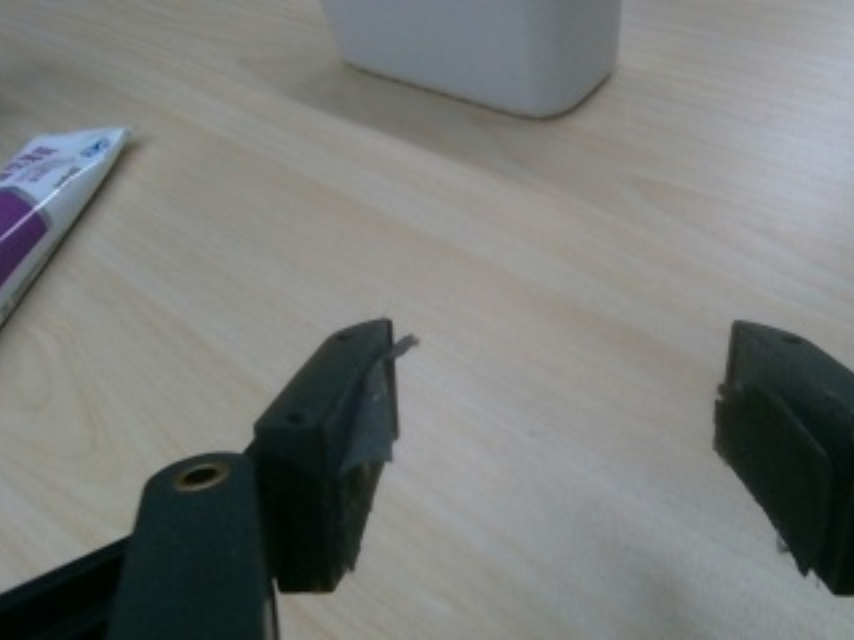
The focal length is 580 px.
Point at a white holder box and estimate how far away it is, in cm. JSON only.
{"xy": [516, 57], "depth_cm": 23.8}
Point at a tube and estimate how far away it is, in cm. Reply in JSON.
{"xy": [1, 236], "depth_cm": 21.3}
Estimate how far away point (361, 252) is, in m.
0.220
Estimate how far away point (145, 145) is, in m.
0.282
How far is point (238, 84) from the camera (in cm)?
31.1
